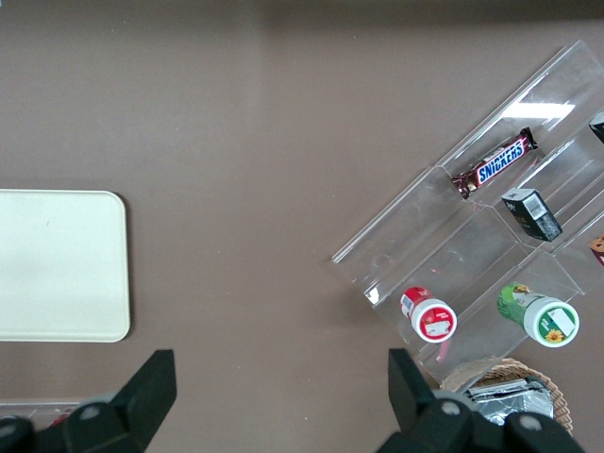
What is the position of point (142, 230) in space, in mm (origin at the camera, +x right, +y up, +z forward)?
(-271, -12, 618)

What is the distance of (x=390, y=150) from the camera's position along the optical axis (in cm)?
60.5

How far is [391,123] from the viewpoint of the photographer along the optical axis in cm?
60.0

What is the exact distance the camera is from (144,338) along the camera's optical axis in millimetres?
642

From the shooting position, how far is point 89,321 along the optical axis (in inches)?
25.03

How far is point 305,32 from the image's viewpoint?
580 mm

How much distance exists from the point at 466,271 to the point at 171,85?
22.21 inches

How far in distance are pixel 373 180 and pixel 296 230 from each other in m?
0.15

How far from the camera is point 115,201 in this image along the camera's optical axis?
0.61 metres

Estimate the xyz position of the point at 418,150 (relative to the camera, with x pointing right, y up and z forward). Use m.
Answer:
(0.179, 0.118, 0.606)

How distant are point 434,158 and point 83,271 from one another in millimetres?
607

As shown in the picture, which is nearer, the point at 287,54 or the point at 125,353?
the point at 287,54

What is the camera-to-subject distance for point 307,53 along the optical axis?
0.58 metres

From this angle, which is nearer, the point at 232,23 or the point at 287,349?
the point at 232,23

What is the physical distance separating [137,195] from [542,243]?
0.64 metres

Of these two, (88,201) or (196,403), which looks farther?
(196,403)

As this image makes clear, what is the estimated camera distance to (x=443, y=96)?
0.60m

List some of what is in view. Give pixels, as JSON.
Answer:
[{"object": "cream tray", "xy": [57, 264]}]
